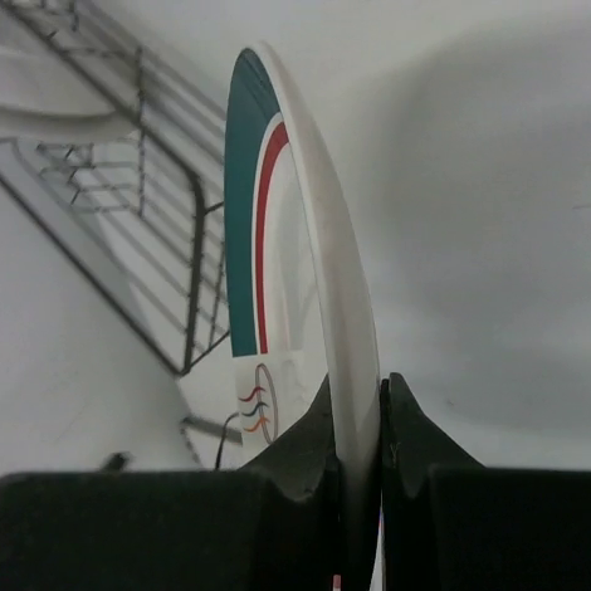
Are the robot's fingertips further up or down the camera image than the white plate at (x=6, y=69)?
down
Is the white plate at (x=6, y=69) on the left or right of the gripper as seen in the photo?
left
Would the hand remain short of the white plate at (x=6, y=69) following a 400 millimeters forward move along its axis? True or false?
false
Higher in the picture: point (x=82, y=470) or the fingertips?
the fingertips
